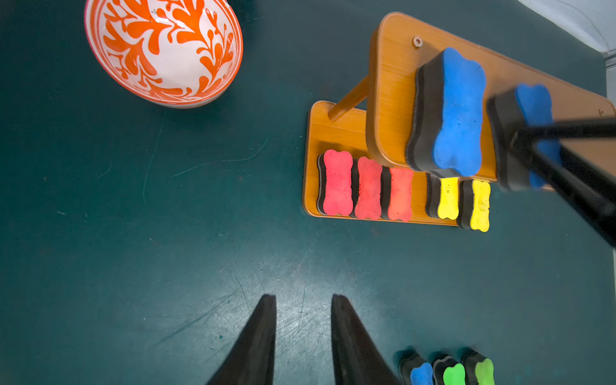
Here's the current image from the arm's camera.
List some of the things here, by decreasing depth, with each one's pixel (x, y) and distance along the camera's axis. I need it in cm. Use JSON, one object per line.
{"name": "green sponge", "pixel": [479, 369], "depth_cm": 30.5}
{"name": "yellow sponge", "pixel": [474, 201], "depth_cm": 30.5}
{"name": "yellow sponge", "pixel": [442, 196], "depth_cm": 29.0}
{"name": "red sponge", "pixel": [397, 183], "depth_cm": 26.5}
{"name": "red sponge", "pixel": [366, 173], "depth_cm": 25.8}
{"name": "red sponge", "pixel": [335, 198], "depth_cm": 24.4}
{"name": "orange white bowl", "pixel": [181, 54], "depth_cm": 21.8}

